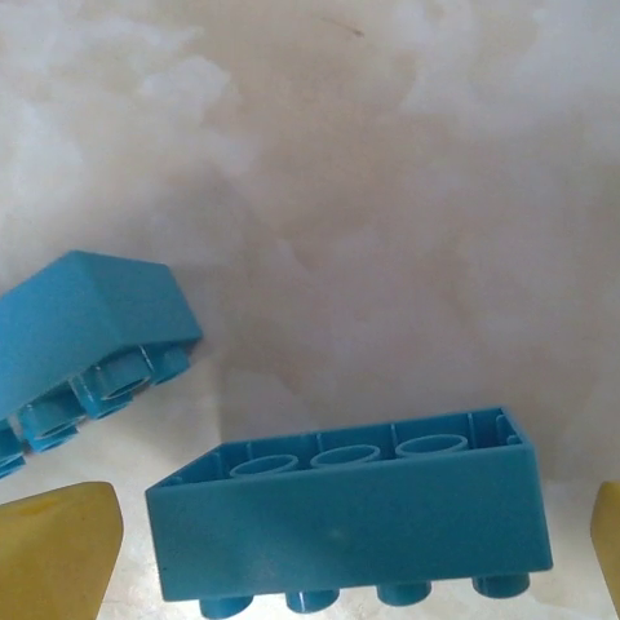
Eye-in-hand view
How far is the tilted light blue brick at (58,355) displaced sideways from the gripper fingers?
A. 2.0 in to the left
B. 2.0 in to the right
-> A. 2.0 in to the left
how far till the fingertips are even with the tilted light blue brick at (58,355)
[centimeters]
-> 0.6 cm
